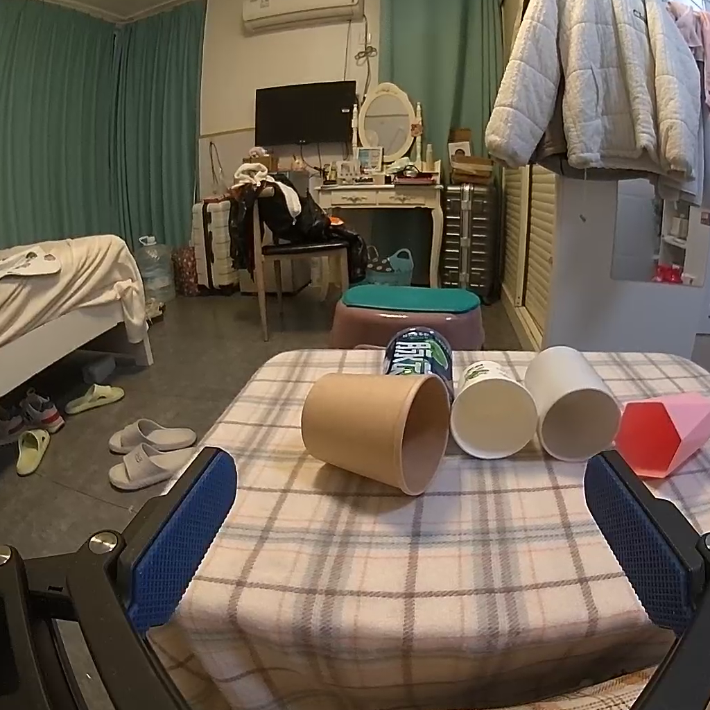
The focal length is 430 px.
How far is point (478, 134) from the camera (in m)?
2.562
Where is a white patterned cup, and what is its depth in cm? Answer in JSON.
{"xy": [491, 419], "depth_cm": 33.5}
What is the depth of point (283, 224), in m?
1.836
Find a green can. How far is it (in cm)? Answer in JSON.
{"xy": [419, 353], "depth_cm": 38.7}
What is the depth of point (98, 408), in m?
1.280
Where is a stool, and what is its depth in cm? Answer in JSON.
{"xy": [408, 311], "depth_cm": 88.3}
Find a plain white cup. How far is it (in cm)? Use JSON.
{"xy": [571, 412], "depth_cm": 31.8}
